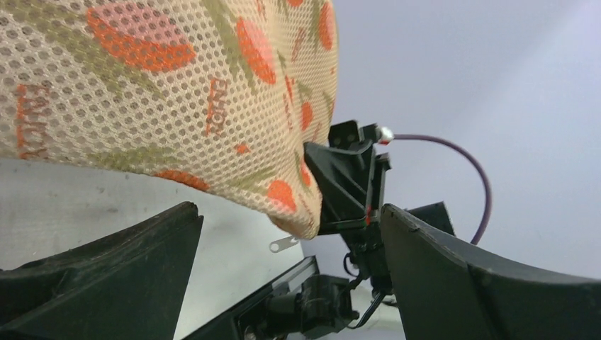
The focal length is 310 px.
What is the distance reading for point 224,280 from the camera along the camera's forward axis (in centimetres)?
45.2

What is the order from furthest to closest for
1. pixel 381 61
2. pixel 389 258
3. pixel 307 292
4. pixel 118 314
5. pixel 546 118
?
1. pixel 381 61
2. pixel 546 118
3. pixel 307 292
4. pixel 389 258
5. pixel 118 314

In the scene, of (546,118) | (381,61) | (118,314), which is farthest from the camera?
(381,61)

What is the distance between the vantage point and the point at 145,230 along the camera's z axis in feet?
0.335

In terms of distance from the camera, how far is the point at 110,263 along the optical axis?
80 mm

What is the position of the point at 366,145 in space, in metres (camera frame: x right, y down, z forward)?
(0.068, -0.028, 0.308)

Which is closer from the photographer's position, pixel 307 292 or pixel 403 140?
pixel 307 292

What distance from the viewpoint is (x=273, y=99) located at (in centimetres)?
12.6

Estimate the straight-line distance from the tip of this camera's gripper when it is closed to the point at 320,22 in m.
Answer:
0.122

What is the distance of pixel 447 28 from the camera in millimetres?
728

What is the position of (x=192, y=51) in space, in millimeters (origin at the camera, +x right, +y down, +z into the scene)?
(-31, -36, 89)

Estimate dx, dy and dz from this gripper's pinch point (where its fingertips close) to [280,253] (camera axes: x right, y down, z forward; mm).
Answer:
(-34, 153, 501)

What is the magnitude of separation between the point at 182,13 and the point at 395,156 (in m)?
0.722

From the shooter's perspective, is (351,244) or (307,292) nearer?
(351,244)

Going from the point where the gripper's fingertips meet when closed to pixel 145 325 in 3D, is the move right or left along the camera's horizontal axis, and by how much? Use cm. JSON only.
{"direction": "left", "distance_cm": 4.4}

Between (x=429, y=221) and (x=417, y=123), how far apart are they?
481 millimetres

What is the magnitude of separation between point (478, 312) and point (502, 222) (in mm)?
735

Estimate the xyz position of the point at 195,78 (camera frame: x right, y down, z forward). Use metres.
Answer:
(-0.031, -0.028, 0.091)

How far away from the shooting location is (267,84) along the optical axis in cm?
12.0

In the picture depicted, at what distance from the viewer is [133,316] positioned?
9.0cm

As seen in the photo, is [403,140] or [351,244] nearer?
[351,244]

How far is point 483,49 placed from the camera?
0.699 meters

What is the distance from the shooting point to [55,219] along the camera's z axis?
26.2cm

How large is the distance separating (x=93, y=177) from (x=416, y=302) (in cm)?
32.2

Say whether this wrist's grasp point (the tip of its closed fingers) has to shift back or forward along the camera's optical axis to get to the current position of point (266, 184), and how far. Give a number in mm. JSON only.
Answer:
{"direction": "back", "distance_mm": 20}

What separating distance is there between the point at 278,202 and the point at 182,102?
6.3 cm

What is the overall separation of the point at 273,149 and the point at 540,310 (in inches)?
3.88
